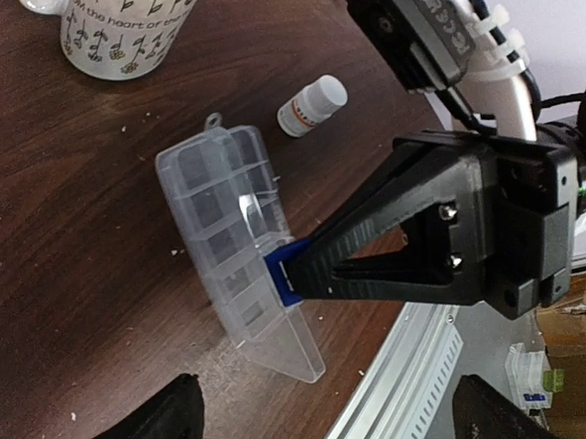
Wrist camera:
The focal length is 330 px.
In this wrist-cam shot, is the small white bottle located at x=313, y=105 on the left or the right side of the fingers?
left
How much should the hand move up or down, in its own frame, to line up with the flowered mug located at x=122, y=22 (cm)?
up by 13.2 cm
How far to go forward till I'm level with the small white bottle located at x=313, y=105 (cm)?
20.7 cm
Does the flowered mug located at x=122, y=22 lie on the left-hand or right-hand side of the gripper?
left
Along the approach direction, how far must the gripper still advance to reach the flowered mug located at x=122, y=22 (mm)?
106 mm
